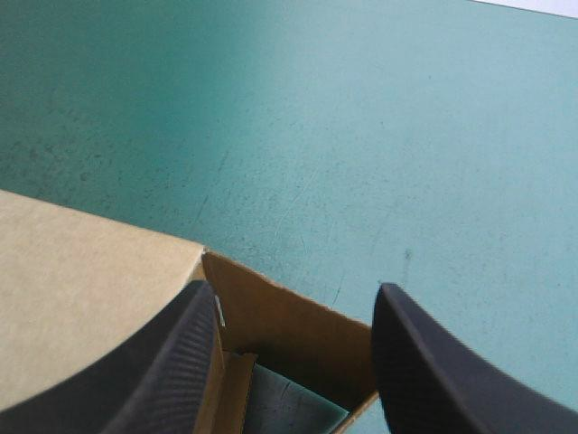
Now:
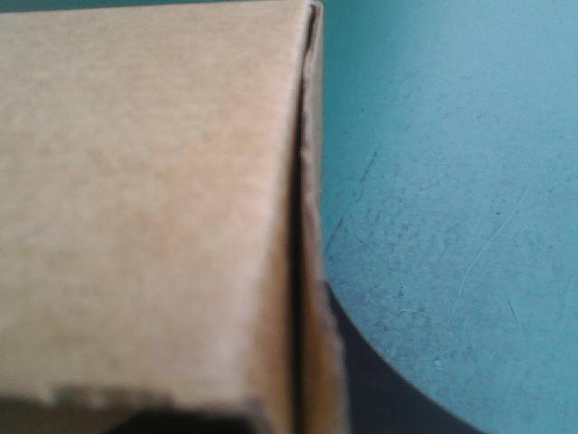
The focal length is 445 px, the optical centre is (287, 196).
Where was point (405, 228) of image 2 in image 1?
[246, 199]
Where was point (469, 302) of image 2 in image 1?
[280, 239]
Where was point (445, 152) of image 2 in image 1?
[270, 149]
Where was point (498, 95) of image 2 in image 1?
[302, 110]
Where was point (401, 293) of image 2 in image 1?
[243, 238]
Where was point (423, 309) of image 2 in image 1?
[255, 246]
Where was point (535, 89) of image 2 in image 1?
[324, 106]
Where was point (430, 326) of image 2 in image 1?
[259, 254]
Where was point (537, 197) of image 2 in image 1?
[320, 176]
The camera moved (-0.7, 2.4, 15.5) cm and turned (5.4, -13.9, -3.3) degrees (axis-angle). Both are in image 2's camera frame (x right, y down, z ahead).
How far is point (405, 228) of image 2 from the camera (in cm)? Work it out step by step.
In image 1: (246, 199)
Lens distortion: small
Without the rotation = (246, 199) rotated by (-5.4, 13.9, 3.3) degrees = (353, 242)
Shift in x = 353 - 405 = -52 px
Pixels from centre = 353 - 287 = 66 px
Depth = (focal length * move right - pixels from centre * move ahead) / shift = (445 * (-0.7) - 66 * 15.5) / (-52) = (-311.5 - 1023) / (-52) = -1334.5 / (-52) = 25.7 cm
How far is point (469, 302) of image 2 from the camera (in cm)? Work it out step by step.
In image 1: (280, 239)
Lens distortion: small
Without the rotation = (280, 239) rotated by (-5.4, 13.9, 3.3) degrees = (387, 286)
Shift in x = 387 - 469 = -82 px
Pixels from centre = 387 - 287 = 100 px
Depth = (focal length * move right - pixels from centre * move ahead) / shift = (445 * (-0.7) - 100 * 15.5) / (-82) = (-311.5 - 1550) / (-82) = -1861.5 / (-82) = 22.7 cm
